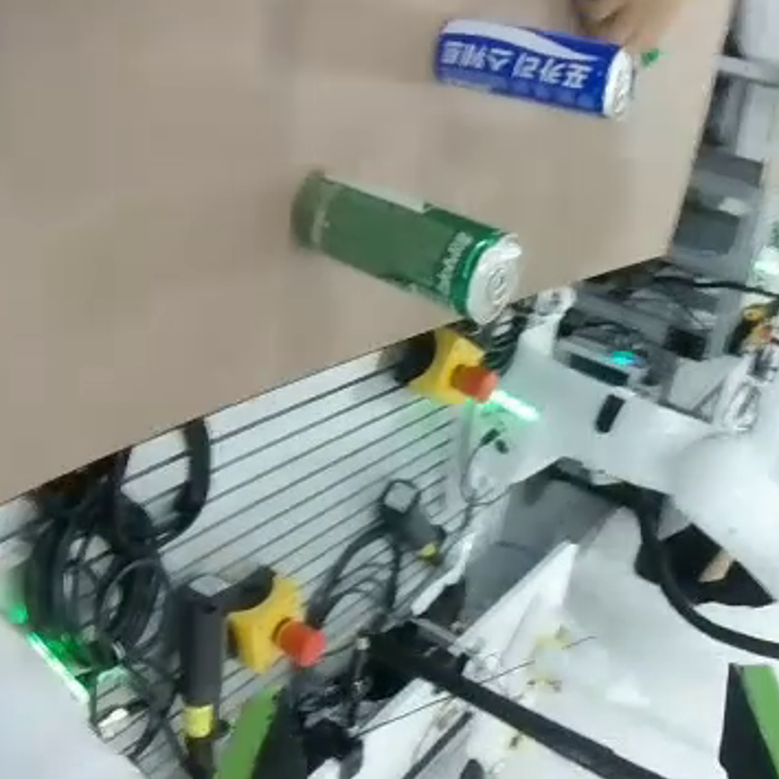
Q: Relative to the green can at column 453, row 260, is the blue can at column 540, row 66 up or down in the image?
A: up
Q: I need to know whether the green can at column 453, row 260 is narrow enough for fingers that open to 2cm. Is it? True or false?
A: false
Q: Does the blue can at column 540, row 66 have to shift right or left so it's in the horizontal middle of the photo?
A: left
